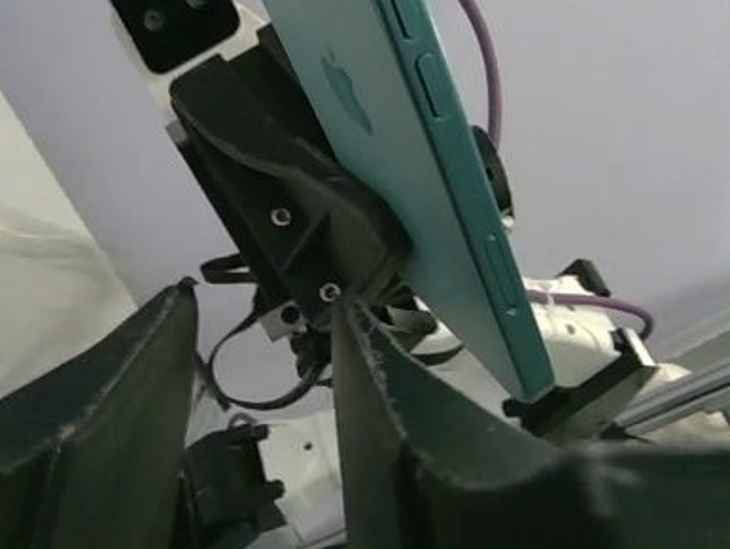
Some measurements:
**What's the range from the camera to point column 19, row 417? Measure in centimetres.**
8.1

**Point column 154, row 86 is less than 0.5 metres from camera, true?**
yes

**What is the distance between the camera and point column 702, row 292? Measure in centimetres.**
94.1

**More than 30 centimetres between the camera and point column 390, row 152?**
no

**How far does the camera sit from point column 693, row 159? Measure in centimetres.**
88.8

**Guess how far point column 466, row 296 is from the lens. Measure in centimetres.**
15.5

